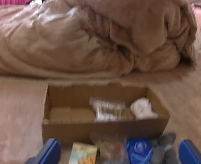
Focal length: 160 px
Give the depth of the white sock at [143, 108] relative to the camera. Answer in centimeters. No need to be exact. 37
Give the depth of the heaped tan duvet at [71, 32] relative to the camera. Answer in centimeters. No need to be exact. 49
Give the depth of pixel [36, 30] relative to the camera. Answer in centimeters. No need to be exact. 50
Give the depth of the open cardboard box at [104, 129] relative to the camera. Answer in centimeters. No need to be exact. 28
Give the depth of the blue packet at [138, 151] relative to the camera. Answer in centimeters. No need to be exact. 29
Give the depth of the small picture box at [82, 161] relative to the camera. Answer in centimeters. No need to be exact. 25
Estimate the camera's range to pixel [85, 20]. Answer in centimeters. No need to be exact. 51
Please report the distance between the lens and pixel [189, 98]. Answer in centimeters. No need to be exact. 50
